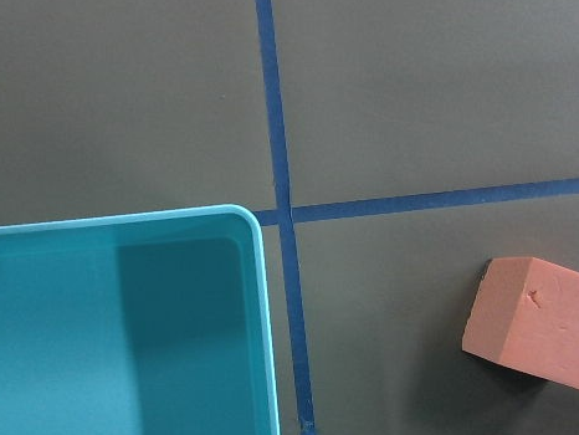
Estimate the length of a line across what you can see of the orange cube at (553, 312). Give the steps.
Real size ≈ 6.0 cm
Edges: (532, 375), (568, 269)
Size in pixels = √((568 - 532)² + (375 - 269)²) = 112 px
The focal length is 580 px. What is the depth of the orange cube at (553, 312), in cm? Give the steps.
Distance = focal length · real size / size in pixels = 580 · 6.0 / 112 = 31.1 cm
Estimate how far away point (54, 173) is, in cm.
36.6
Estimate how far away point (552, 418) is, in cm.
36.9
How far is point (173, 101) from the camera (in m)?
0.365
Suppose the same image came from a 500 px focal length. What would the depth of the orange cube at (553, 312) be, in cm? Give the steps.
Distance = focal length · real size / size in pixels = 500 · 6.0 / 112 = 26.8 cm
